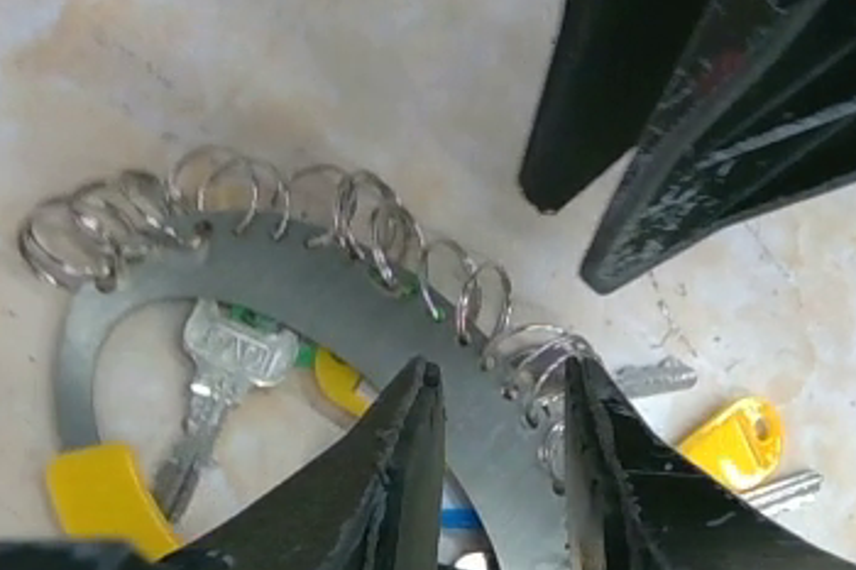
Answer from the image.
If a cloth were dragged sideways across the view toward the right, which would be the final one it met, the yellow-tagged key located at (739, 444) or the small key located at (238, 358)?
the yellow-tagged key

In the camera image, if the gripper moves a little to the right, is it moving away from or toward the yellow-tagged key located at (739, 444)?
toward

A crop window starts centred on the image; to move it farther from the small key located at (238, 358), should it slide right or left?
right

